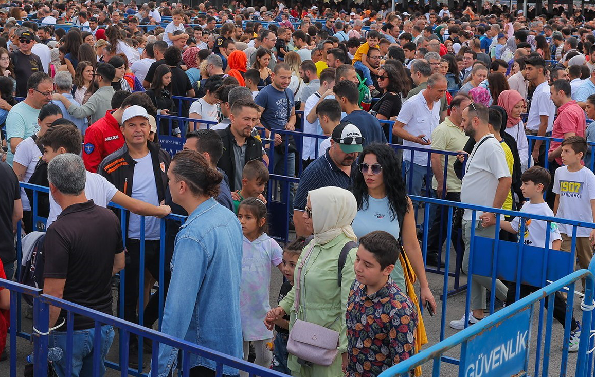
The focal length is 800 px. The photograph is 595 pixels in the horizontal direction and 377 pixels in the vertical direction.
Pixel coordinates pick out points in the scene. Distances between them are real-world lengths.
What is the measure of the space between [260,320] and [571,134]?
204 inches

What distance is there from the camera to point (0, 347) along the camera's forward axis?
470cm

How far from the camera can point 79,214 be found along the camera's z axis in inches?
172

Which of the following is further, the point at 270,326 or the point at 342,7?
the point at 342,7

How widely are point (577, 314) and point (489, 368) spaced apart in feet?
14.5

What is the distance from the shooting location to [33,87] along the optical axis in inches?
289

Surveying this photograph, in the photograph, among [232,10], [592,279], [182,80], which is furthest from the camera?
[232,10]

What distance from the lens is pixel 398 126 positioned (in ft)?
28.7

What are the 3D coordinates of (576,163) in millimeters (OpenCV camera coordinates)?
(2438, -217, 6972)

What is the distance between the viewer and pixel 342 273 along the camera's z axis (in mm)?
3982

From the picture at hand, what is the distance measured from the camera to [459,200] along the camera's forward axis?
25.6ft

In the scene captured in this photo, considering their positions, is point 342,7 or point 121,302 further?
point 342,7

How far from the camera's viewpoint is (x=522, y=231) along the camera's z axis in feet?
18.3

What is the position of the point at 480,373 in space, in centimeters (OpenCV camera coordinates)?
(65, 66, 286)

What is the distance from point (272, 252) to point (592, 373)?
194 centimetres

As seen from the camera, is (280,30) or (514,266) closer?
(514,266)

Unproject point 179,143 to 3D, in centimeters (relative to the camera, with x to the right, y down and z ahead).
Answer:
(-117, -45, 801)

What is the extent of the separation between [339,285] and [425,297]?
1028 mm

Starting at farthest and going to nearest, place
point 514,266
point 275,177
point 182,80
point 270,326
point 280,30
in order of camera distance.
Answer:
point 280,30 > point 182,80 > point 275,177 > point 514,266 > point 270,326

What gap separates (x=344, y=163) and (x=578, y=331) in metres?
2.40

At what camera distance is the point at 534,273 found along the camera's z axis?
5.34m

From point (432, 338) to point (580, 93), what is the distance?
5227 millimetres

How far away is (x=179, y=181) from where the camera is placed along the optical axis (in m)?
4.05
